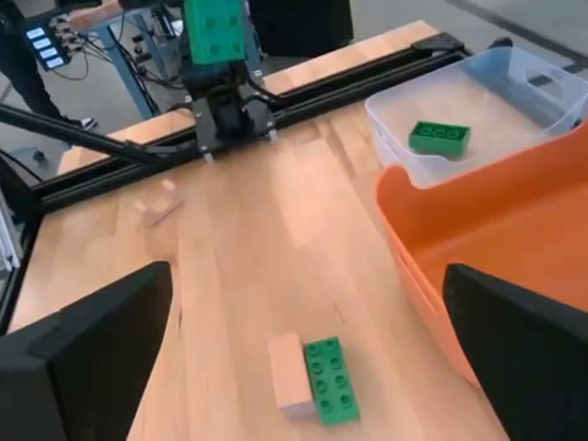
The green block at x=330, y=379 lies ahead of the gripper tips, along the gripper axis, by 163 mm.
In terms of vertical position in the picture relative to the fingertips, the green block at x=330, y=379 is further down.
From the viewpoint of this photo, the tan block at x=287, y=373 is 331 mm away.
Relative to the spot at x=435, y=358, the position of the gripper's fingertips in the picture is higher.
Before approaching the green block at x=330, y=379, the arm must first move 42 mm right and 184 mm down.
